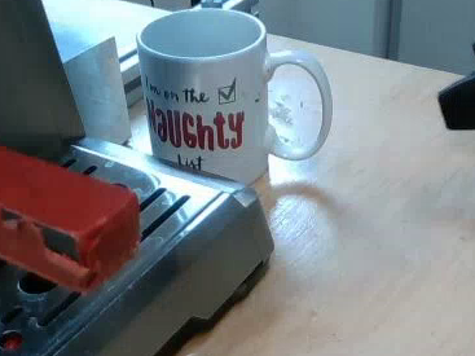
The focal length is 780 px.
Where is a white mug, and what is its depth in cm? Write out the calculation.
Position in the image: (210, 89)
Edge pixels: (147, 102), (328, 86)
Size in the image = √((328 - 147)² + (102 - 86)²) = 182 px
Actual size ≈ 11.6 cm
Distance from the camera = focal length · actual size / size in the image = 780 · 11.6 / 182 = 49.7 cm
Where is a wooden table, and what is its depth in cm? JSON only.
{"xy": [423, 348], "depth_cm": 40.7}
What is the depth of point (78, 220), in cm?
16.1
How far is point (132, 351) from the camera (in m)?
0.36
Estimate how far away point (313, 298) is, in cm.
44.0
